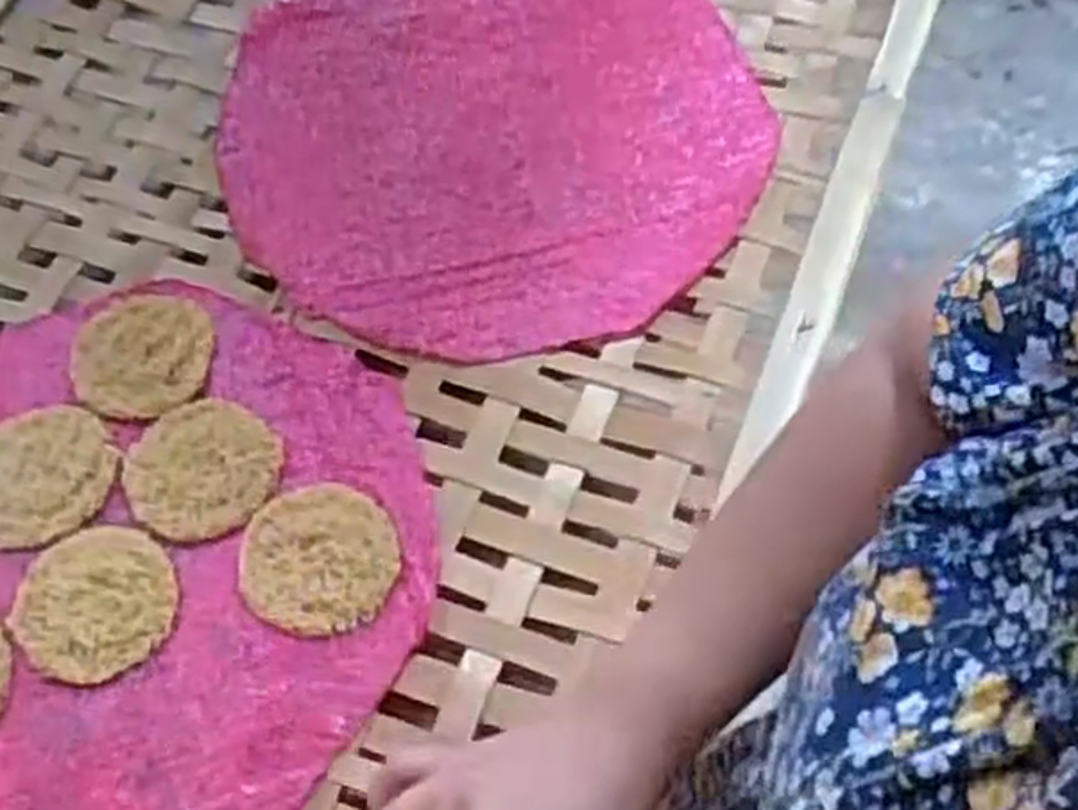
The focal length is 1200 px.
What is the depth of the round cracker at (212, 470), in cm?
63.4
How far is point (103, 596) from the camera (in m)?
0.596
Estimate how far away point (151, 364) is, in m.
0.669
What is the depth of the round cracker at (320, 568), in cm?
60.9
